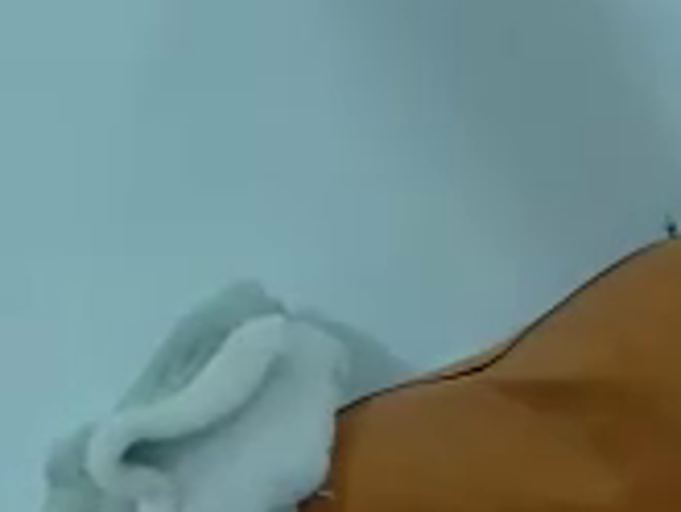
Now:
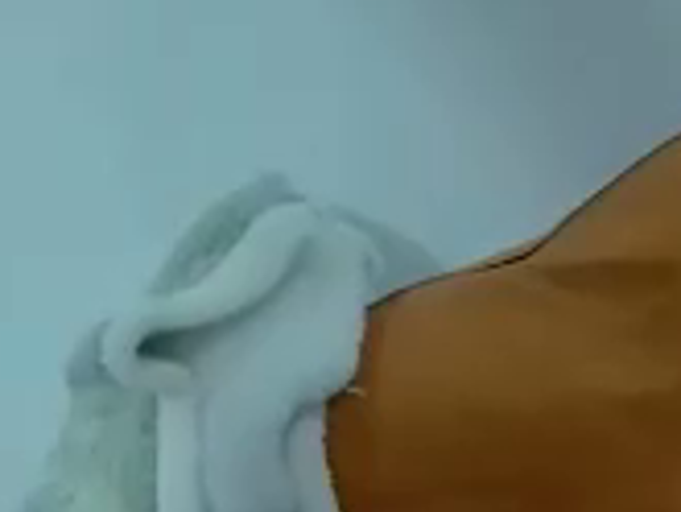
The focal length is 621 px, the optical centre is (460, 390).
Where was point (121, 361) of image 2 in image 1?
[104, 468]
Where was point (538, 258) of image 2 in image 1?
[495, 371]
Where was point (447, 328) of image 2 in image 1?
[412, 436]
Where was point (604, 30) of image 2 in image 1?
[559, 150]
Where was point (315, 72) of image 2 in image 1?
[289, 185]
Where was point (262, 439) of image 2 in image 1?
out of view
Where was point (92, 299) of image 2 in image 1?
[69, 390]
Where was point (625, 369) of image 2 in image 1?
[576, 478]
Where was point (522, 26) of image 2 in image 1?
[482, 147]
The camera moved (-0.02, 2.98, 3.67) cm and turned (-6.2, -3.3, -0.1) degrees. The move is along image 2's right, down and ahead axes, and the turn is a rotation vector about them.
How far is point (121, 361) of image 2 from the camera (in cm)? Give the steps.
Match in image 1: (104, 468)
Lens distortion: too large to triangulate
Depth by eye ≈ 40.6 cm
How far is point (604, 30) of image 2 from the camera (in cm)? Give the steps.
Match in image 1: (559, 150)
Lens distortion: too large to triangulate
Depth by eye ≈ 51.1 cm
